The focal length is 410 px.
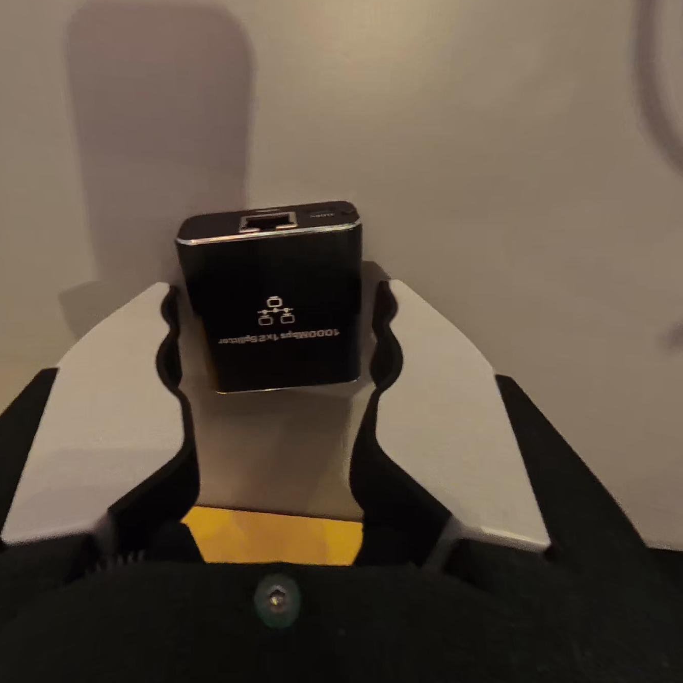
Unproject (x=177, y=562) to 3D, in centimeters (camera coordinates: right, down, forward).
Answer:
(-2.2, 2.8, 5.2)

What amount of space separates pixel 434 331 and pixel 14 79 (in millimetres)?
129

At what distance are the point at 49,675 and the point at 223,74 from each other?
0.401 feet

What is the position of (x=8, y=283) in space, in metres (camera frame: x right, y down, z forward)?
(-0.115, -0.020, 0.124)

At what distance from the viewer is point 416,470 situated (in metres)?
0.074

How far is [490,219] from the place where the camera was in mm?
139

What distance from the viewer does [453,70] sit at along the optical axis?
111mm

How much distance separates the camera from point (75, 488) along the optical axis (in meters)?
0.062

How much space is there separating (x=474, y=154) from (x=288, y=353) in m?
0.082

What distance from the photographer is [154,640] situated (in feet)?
0.150

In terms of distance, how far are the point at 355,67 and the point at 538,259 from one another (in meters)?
0.089

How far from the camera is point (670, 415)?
8.24 inches

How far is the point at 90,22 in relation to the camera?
89mm

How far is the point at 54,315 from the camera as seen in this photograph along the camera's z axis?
0.438 ft

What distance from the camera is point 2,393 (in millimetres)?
150

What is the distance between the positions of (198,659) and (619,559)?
58mm

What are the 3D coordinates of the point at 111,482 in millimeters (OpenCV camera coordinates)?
(-38, 23, 63)
